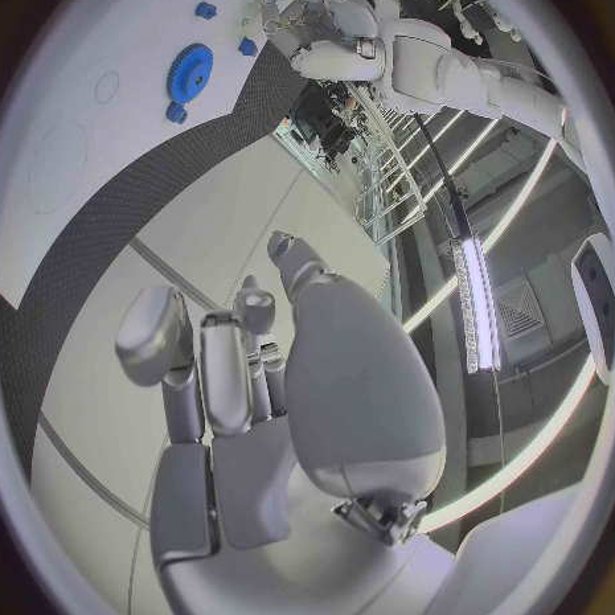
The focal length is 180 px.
How far does the camera sit from the surface at 263,240? Round it.
=> 1.12m or so.
Give me the range from the camera to the surface at 232,287. Round it.
=> Somewhere near 1.08m.
Between the surface at 203,181 and the surface at 299,189, what's closest to the camera?
=> The surface at 203,181 is closer.
Measure the straight-line distance from the surface at 242,203 to the surface at 213,245. Round it.
=> Somewhere around 0.29m.
From the camera, how far is the surface at 247,216? Round it.
=> I'd say 1.08m.
